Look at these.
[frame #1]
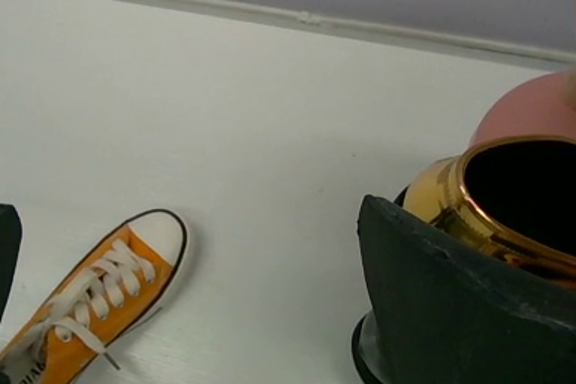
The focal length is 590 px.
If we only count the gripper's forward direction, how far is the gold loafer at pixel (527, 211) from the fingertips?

7.1 centimetres

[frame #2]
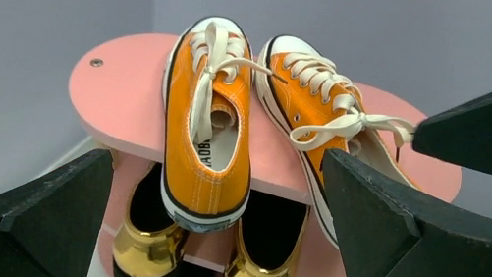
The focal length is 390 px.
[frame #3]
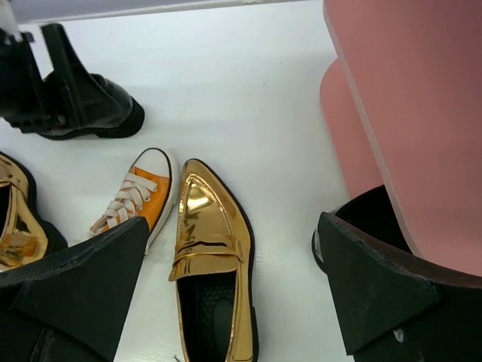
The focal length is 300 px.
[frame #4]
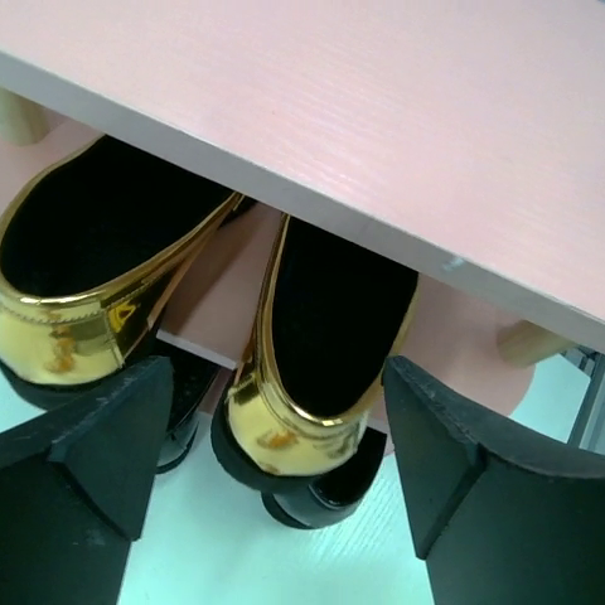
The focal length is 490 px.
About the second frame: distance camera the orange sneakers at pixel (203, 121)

28.1 centimetres

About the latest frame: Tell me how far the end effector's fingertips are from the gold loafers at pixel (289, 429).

7.0 centimetres

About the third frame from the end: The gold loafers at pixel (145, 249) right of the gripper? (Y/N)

N

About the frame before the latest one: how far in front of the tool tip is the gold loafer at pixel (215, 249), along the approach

8.6 centimetres

